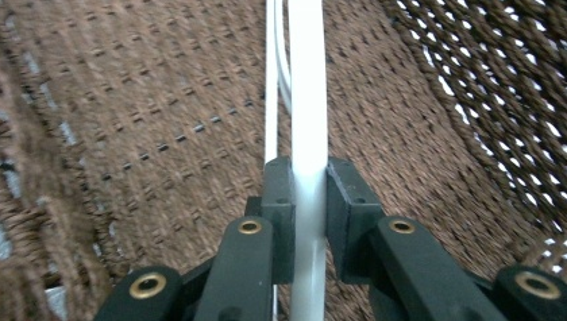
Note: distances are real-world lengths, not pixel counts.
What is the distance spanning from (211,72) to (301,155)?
11.9cm

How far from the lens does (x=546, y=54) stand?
152mm

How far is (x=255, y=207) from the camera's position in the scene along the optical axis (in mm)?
92

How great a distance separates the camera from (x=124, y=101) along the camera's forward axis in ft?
0.595

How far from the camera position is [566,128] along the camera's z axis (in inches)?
6.26

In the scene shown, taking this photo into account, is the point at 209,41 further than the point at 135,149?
Yes

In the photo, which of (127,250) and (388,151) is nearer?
(127,250)

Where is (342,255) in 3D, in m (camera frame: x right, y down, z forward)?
(0.016, 0.026, 0.079)

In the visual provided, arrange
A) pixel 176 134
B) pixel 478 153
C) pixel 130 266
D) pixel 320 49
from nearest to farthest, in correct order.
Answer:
pixel 320 49
pixel 130 266
pixel 176 134
pixel 478 153

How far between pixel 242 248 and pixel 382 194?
15.1 cm

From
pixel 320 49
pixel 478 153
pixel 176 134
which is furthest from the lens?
pixel 478 153

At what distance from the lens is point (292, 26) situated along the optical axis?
0.121 m

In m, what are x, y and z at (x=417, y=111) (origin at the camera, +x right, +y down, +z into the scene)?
(0.098, -0.036, 0.212)

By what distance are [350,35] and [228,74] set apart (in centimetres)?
9.6

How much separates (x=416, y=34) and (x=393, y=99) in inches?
2.08

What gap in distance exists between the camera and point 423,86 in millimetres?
216

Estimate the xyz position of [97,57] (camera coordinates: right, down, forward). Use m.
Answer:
(-0.119, -0.066, 0.185)

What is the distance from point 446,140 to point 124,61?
0.226 meters

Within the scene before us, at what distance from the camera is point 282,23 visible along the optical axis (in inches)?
8.16

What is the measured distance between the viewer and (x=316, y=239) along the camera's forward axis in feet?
0.316

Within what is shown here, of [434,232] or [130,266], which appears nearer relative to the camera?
[130,266]

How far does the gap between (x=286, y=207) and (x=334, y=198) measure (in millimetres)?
21

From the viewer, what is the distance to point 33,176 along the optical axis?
12.5 cm
